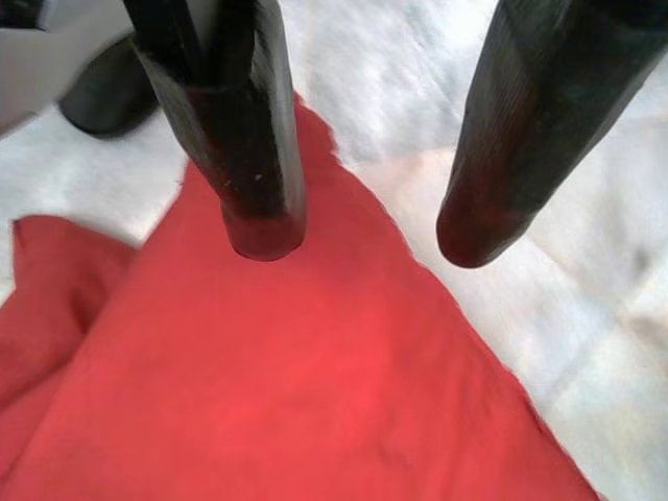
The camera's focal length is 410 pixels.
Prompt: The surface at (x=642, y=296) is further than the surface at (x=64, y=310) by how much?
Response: ~206 millimetres.

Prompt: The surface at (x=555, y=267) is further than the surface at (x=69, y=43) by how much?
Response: ~292 millimetres.

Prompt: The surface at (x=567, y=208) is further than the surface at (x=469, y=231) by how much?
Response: ~379 millimetres.

